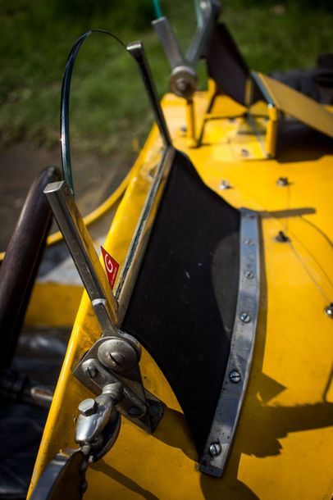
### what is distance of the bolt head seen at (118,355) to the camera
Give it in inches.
I'd say 20.9 inches.

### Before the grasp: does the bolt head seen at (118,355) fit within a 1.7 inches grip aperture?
yes

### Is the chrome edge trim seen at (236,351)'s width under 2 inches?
yes

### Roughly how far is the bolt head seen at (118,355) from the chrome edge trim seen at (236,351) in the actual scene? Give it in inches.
They're about 5.1 inches apart.

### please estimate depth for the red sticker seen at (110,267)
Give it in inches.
22.5 inches or so.

